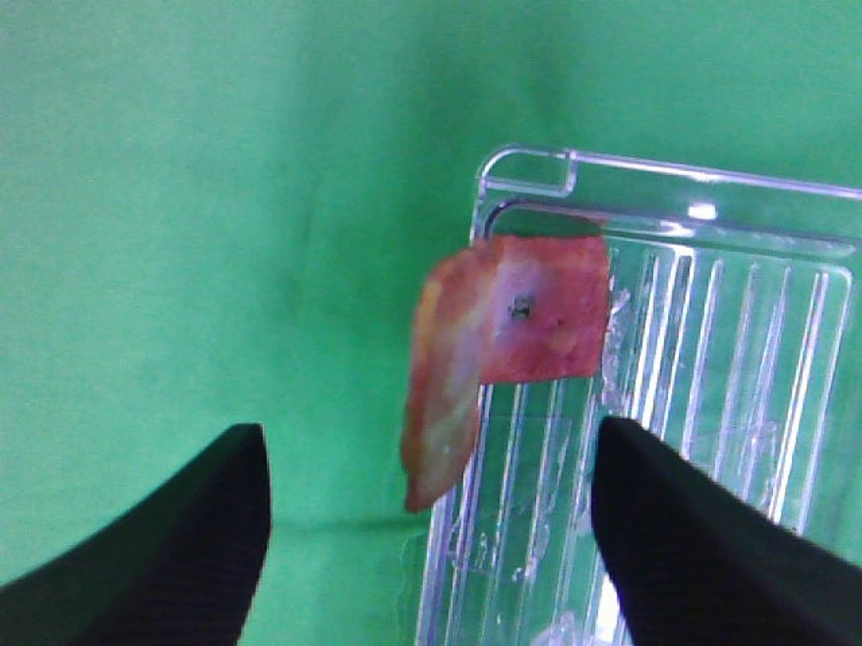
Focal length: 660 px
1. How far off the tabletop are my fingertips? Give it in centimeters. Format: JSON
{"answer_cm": 8.1}
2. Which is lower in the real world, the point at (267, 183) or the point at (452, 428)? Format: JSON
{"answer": "point at (267, 183)"}
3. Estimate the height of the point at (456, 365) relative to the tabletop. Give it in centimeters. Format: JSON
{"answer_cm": 8.5}
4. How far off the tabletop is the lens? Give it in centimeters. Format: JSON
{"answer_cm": 19.7}
